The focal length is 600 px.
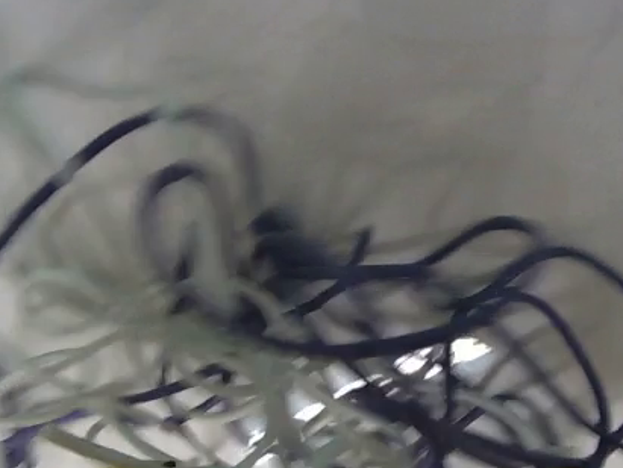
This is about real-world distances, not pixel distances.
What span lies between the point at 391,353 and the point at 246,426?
0.110 feet

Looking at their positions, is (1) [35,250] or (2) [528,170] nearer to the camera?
(2) [528,170]

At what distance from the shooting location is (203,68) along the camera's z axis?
0.323 feet

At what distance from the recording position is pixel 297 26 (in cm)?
9.3

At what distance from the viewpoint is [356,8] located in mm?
91

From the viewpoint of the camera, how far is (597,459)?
105mm

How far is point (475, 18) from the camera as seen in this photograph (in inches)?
3.45

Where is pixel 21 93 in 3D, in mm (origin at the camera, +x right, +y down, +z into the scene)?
(-49, -24, 106)

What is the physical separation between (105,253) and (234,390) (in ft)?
0.113

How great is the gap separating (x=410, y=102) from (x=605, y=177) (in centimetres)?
3.3

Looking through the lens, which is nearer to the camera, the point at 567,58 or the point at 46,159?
the point at 567,58

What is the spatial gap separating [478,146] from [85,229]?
71 millimetres

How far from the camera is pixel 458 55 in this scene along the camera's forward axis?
90 mm

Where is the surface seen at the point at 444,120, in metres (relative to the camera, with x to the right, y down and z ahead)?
(0.021, -0.018, 0.093)

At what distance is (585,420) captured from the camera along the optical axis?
0.103 metres

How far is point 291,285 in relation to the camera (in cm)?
10.4

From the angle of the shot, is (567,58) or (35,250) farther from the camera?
(35,250)

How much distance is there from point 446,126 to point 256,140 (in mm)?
31

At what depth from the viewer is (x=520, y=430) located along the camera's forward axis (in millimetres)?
105

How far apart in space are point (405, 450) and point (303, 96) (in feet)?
0.208

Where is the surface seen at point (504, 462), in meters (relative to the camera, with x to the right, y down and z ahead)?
(0.034, 0.040, 0.099)
